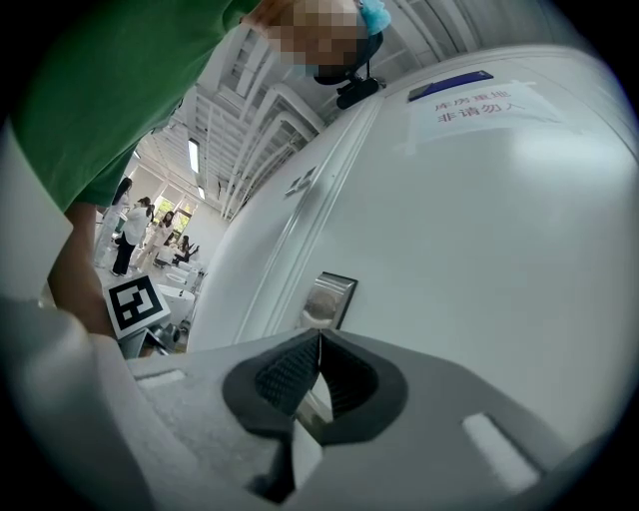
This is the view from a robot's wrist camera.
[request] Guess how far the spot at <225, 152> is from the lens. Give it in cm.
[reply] It's roughly 140.3 centimeters from the lens.
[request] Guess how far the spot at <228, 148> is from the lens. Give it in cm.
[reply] It's roughly 133.0 centimeters from the lens.
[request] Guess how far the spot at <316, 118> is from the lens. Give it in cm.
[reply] It's roughly 63.7 centimeters from the lens.
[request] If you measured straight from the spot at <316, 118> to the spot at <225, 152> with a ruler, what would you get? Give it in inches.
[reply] About 56.4 inches, straight-line.
